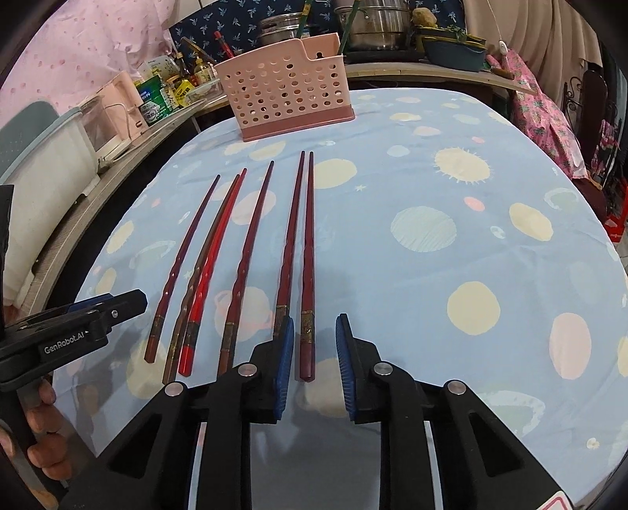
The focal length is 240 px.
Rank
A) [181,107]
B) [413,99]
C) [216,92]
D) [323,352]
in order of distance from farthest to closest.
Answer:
[181,107] > [216,92] > [413,99] > [323,352]

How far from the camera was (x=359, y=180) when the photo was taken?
0.213 meters

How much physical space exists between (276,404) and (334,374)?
0.197 ft

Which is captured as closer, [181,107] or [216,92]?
[216,92]

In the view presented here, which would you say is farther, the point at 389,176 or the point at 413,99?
the point at 413,99

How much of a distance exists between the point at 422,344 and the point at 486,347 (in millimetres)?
39

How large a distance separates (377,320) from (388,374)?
0.202 feet

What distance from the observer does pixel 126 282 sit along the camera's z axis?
0.209m

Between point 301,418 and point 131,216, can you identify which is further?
point 131,216

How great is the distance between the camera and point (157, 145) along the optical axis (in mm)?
414

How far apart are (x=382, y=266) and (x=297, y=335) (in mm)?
69

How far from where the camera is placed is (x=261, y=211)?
0.217 meters

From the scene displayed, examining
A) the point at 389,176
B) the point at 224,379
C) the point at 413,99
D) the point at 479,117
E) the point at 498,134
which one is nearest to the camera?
the point at 224,379

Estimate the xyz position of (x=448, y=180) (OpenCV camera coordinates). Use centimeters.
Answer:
(12.2, -7.6, 18.9)

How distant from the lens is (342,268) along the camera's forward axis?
0.159 m

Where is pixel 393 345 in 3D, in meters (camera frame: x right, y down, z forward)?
(0.042, 0.044, 0.121)

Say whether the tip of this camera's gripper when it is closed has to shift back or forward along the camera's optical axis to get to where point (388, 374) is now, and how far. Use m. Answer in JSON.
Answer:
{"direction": "back", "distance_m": 0.057}

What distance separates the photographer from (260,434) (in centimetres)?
10.5

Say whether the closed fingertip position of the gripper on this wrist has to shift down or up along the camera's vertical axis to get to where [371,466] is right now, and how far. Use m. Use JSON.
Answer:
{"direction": "down", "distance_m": 0.061}

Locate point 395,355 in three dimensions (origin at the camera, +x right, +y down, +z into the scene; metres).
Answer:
(0.042, 0.048, 0.117)

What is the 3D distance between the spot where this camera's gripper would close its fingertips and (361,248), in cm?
6.7

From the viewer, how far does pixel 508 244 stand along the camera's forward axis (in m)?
0.136

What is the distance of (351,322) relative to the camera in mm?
135

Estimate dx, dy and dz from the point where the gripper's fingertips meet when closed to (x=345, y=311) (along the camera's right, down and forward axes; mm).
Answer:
(17, -8, 11)

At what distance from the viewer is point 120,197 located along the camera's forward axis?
0.349m

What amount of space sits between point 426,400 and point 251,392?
57mm

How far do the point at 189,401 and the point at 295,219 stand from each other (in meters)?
0.160
